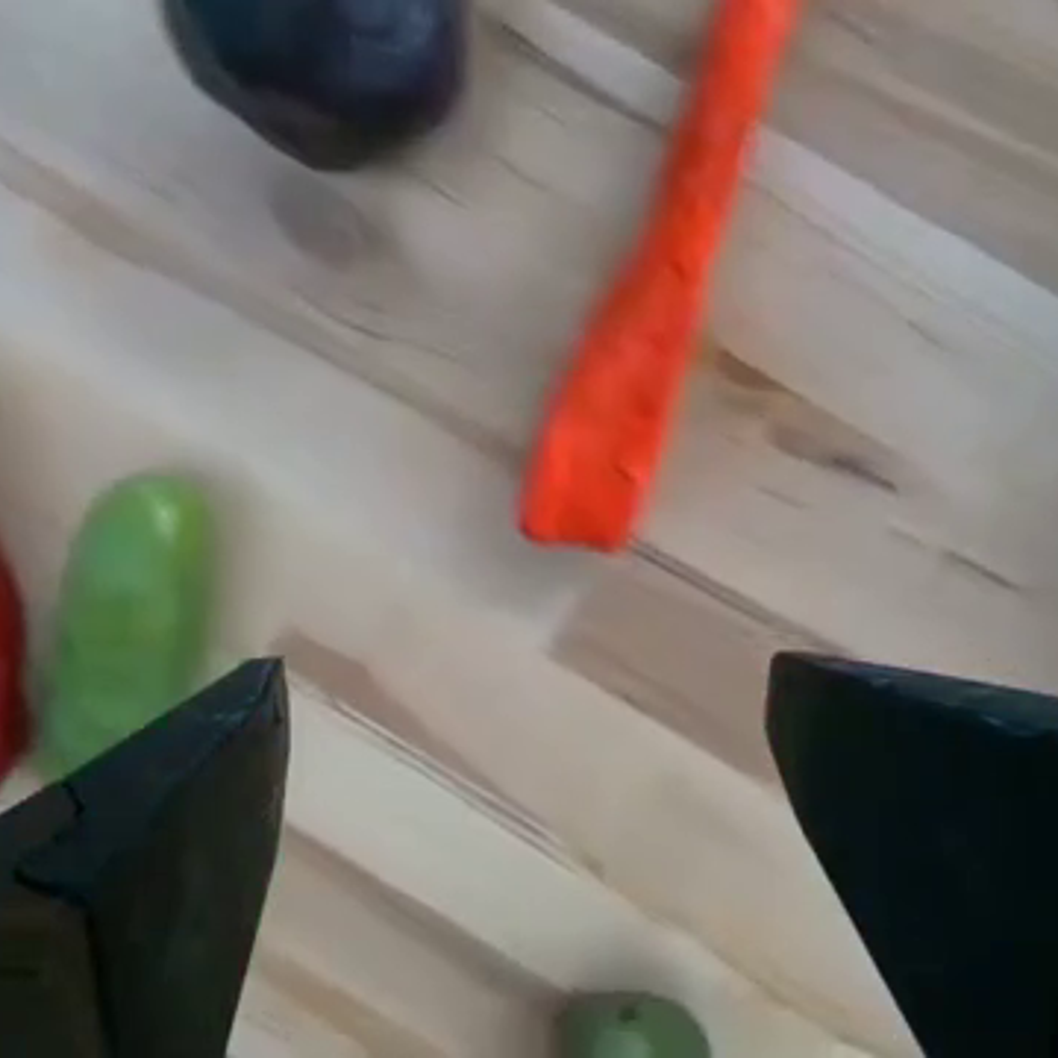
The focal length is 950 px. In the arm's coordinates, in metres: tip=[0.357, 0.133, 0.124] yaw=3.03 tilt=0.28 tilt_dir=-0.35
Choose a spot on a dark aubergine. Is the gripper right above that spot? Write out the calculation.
Dark aubergine: at (339, 72)
Spot straight below the gripper: (621, 479)
Offset right in the picture: about -0.053 m
Offset up in the picture: about 0.080 m
Picture right, in the arm's axes = (cos(yaw), sin(yaw)) = (cos(3.03), sin(3.03)) = (-0.994, 0.111)
Picture up, in the arm's axes = (-sin(yaw), cos(yaw)) = (-0.111, -0.994)
Move = offset right * picture right + offset up * picture up = -0.053 * (-0.994, 0.111) + 0.080 * (-0.111, -0.994) = (0.044, -0.085) m
New position = tip + move = (0.357, 0.133) + (0.044, -0.085) = (0.401, 0.048) m
Length of the move = sqrt(0.044^2 + (-0.085)^2) = 0.096 m
Lined up (within 0.02 m)? 0.096 >= 0.02, so no
